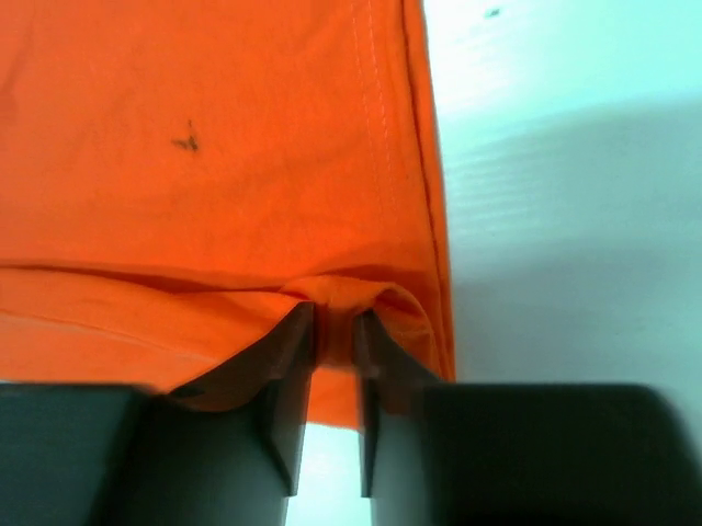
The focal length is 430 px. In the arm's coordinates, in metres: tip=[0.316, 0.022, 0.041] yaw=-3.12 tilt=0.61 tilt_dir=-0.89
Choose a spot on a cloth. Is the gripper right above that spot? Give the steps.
Cloth: at (217, 163)
Spot straight below the gripper: (345, 303)
Gap right in the image ≈ -0.069 m
Gap up in the image ≈ 0.043 m
Image right, in the arm's axes = (cos(yaw), sin(yaw)) = (cos(-3.12), sin(-3.12)) = (-1.000, -0.022)
Image up, in the arm's axes = (-sin(yaw), cos(yaw)) = (0.022, -1.000)
Move = gap right × image right + gap up × image up = -0.069 × (-1.000, -0.022) + 0.043 × (0.022, -1.000) = (0.070, -0.041) m
New position = tip + move = (0.316, 0.022) + (0.070, -0.041) = (0.386, -0.019) m
Length of the move = √(0.070² + (-0.041)²) = 0.081 m
Lined up (within 0.02 m)? 0.081 ≥ 0.02, so no
